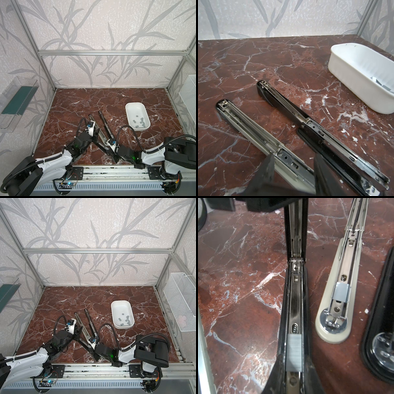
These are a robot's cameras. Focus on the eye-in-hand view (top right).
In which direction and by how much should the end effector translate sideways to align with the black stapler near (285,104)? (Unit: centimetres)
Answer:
1.5 left
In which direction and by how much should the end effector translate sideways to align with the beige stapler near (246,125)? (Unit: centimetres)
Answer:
7.8 left
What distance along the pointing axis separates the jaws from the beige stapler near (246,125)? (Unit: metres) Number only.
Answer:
0.085
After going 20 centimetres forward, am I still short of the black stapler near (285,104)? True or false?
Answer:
false
